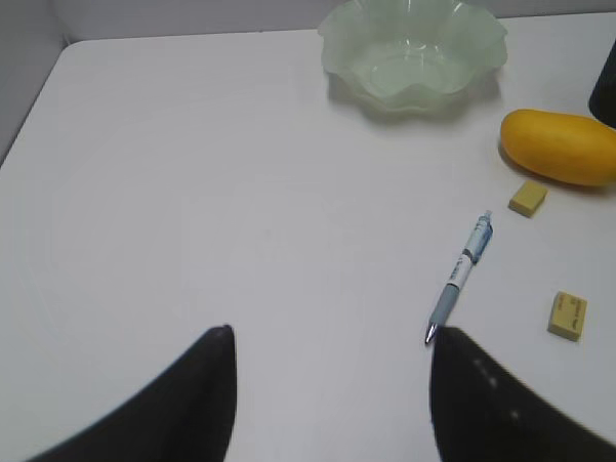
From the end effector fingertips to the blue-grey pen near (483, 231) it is 350 mm.
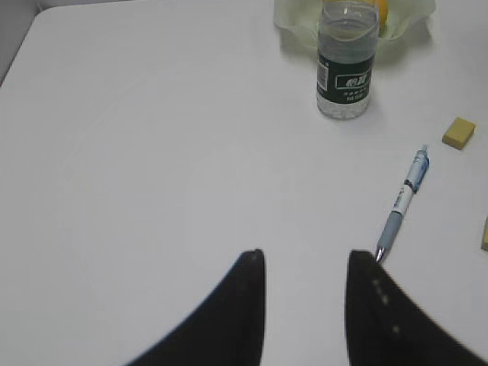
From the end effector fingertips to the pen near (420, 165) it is 348 mm.
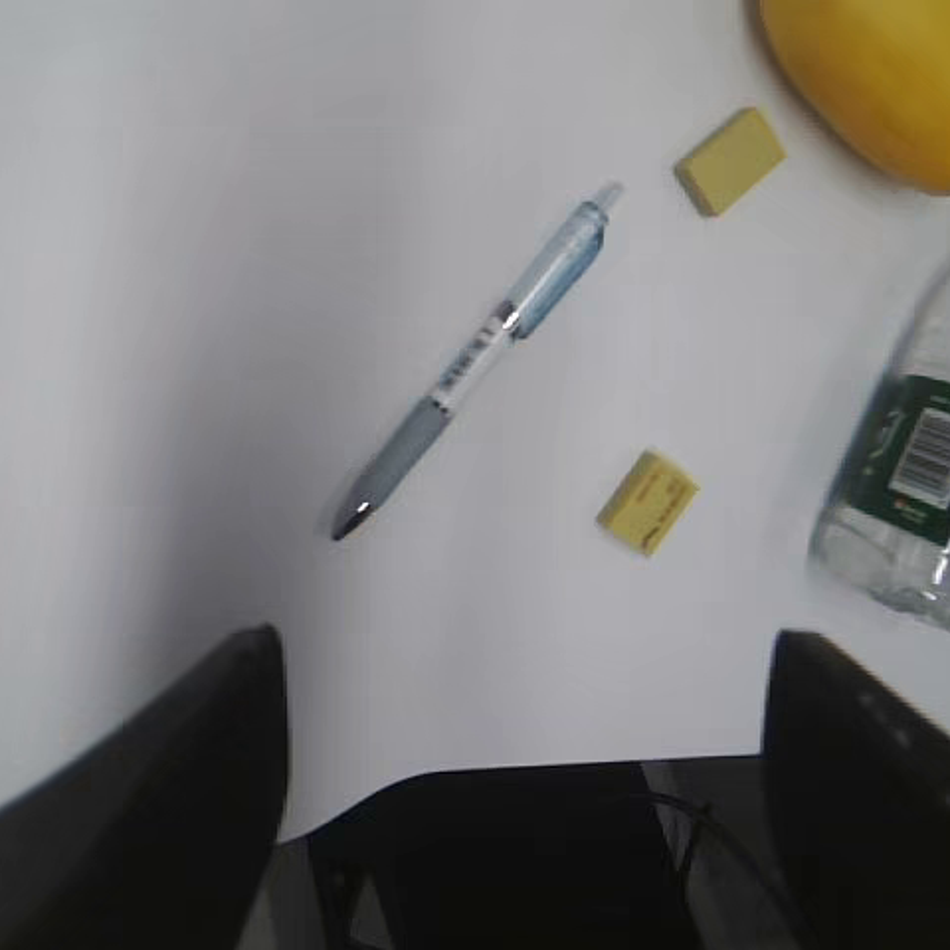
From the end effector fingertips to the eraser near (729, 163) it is 248 mm.
